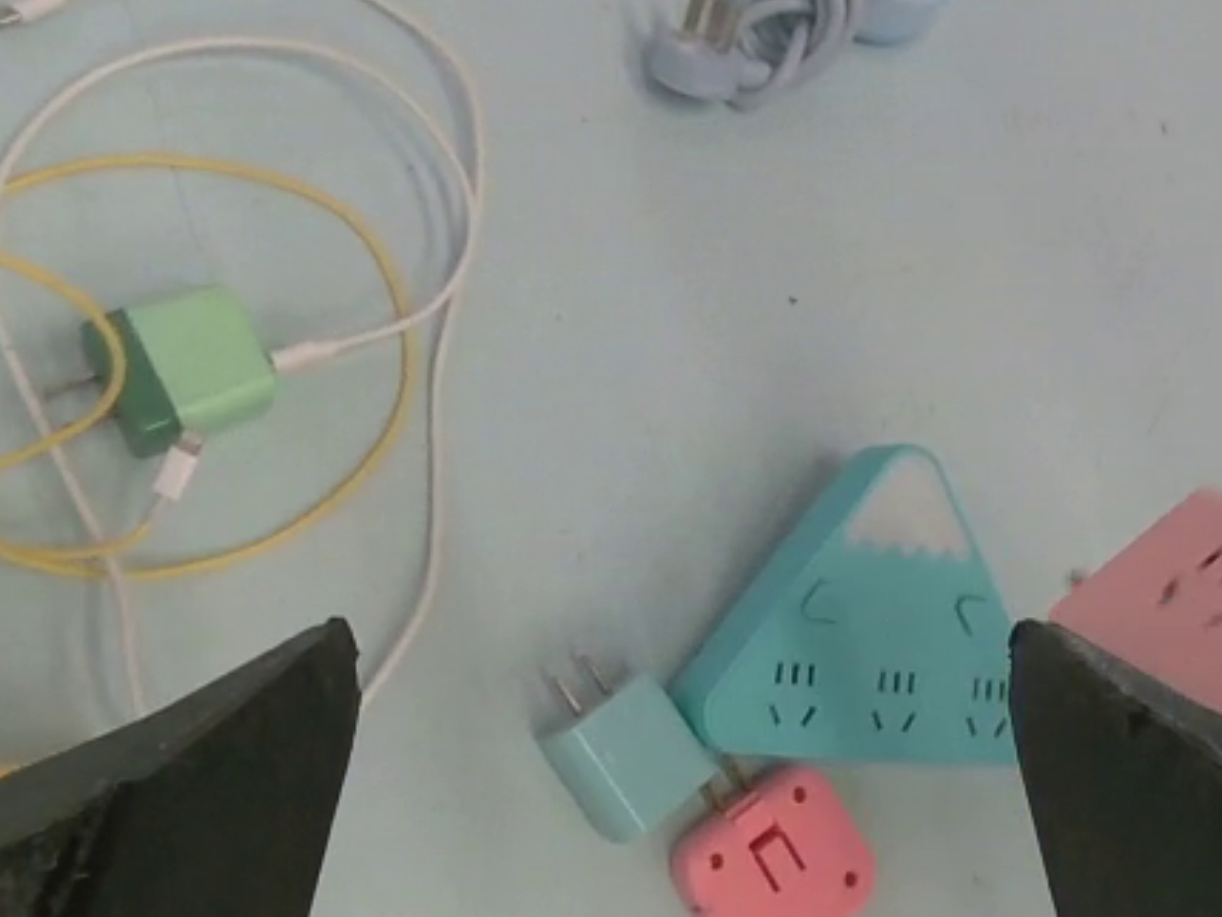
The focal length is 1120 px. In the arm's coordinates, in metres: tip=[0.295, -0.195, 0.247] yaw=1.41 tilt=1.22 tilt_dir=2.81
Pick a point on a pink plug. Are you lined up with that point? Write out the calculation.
Pink plug: pixel (776, 870)
Where the gripper would land if it went straight down: (381, 779)
Error right in the image ~ 0.134 m
Error up in the image ~ -0.028 m
Image right, in the arm's axes = (cos(yaw), sin(yaw)) = (cos(1.41), sin(1.41)) = (0.160, 0.987)
Image up, in the arm's axes = (-sin(yaw), cos(yaw)) = (-0.987, 0.160)
Move = error right * image right + error up * image up = 0.134 * (0.160, 0.987) + (-0.028) * (-0.987, 0.160) = (0.049, 0.128) m
Goal = tip + move = (0.295, -0.195) + (0.049, 0.128) = (0.344, -0.067) m
Distance to move = sqrt(0.049**2 + 0.128**2) = 0.137 m
Lined up (within 0.02 m)? 0.137 >= 0.02, so no
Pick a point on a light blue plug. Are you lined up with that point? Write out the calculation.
Light blue plug: pixel (630, 761)
Where the gripper would land if it went straight down: (381, 779)
Error right in the image ~ 0.075 m
Error up in the image ~ 0.006 m
Image right, in the arm's axes = (cos(yaw), sin(yaw)) = (cos(1.41), sin(1.41)) = (0.160, 0.987)
Image up, in the arm's axes = (-sin(yaw), cos(yaw)) = (-0.987, 0.160)
Move = error right * image right + error up * image up = 0.075 * (0.160, 0.987) + 0.006 * (-0.987, 0.160) = (0.006, 0.075) m
Goal = tip + move = (0.295, -0.195) + (0.006, 0.075) = (0.301, -0.120) m
Distance to move = sqrt(0.006**2 + 0.075**2) = 0.075 m
Lined up (within 0.02 m)? 0.075 >= 0.02, so no
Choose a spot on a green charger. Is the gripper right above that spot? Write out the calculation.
Green charger: pixel (200, 368)
Where the gripper would land if it went straight down: (381, 779)
Error right in the image ~ -0.068 m
Error up in the image ~ 0.118 m
Image right, in the arm's axes = (cos(yaw), sin(yaw)) = (cos(1.41), sin(1.41)) = (0.160, 0.987)
Image up, in the arm's axes = (-sin(yaw), cos(yaw)) = (-0.987, 0.160)
Move = error right * image right + error up * image up = -0.068 * (0.160, 0.987) + 0.118 * (-0.987, 0.160) = (-0.127, -0.048) m
Goal = tip + move = (0.295, -0.195) + (-0.127, -0.048) = (0.168, -0.243) m
Distance to move = sqrt((-0.127)**2 + (-0.048)**2) = 0.136 m
Lined up (within 0.02 m)? 0.136 >= 0.02, so no
